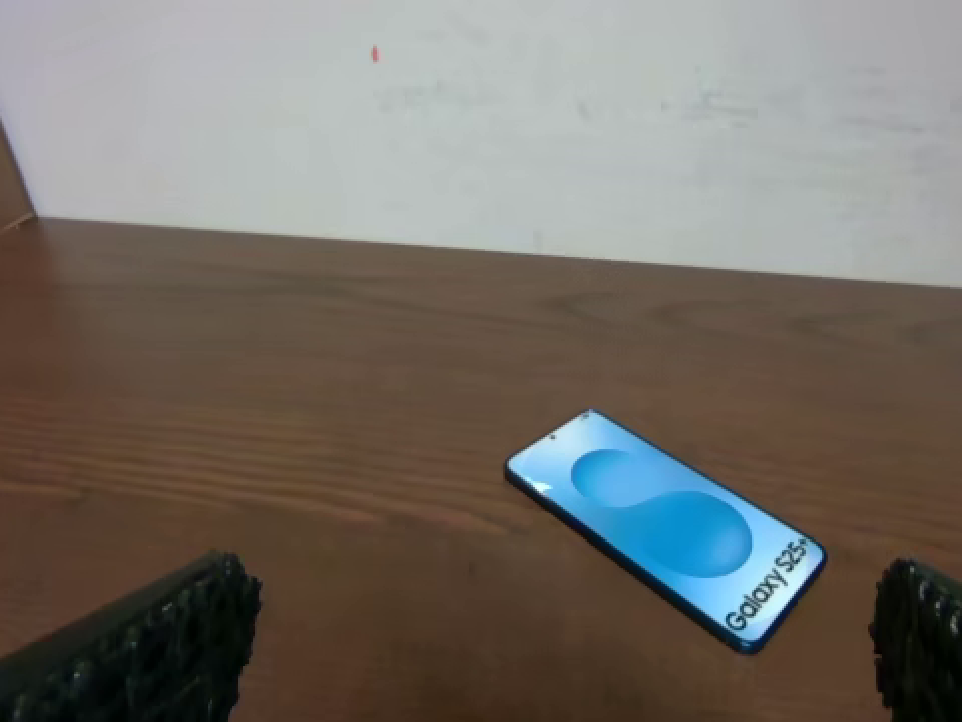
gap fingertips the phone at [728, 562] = 23.0 centimetres
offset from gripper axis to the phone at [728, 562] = right: 7.4 centimetres, then down: 14.6 centimetres
